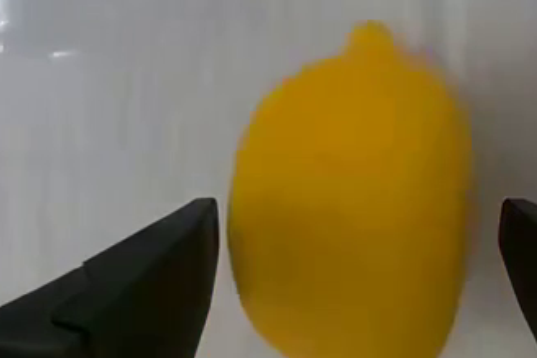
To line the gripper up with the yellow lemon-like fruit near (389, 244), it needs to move 0.3 centimeters right.
